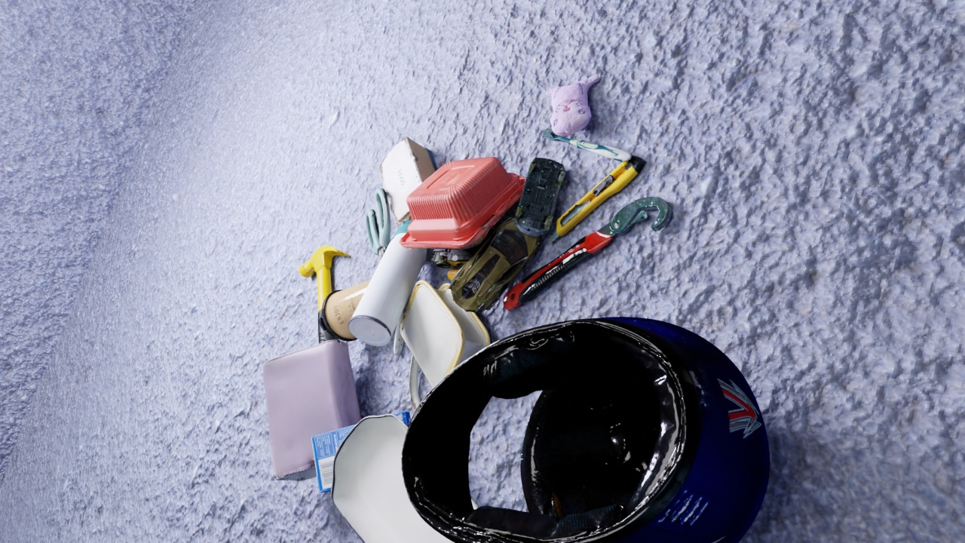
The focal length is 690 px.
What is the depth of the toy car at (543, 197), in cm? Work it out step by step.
Edges: (549, 159), (529, 235)
Real span parallel to the image plane ≈ 11.3 cm
Span in the image = √((549 - 529)² + (235 - 159)²) = 79 px
Distance from the camera = focal length × real span / span in the image = 690 × 11.3 / 79 = 98.7 cm
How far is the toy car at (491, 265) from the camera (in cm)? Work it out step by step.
Edges: (522, 232), (460, 306)
Real span parallel to the image plane ≈ 13.7 cm
Span in the image = √((522 - 460)² + (306 - 232)²) = 97 px
Distance from the camera = focal length × real span / span in the image = 690 × 13.7 / 97 = 97.5 cm
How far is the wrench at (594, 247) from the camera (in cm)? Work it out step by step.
Edges: (504, 295), (671, 204)
Real span parallel to the image plane ≈ 25.4 cm
Span in the image = √((671 - 504)² + (295 - 204)²) = 190 px
Distance from the camera = focal length × real span / span in the image = 690 × 25.4 / 190 = 92.2 cm
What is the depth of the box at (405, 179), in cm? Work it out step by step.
Edges: (427, 149), (392, 212)
Real span parallel to the image plane ≈ 12.7 cm
Span in the image = √((427 - 392)² + (212 - 149)²) = 72 px
Distance from the camera = focal length × real span / span in the image = 690 × 12.7 / 72 = 121.7 cm
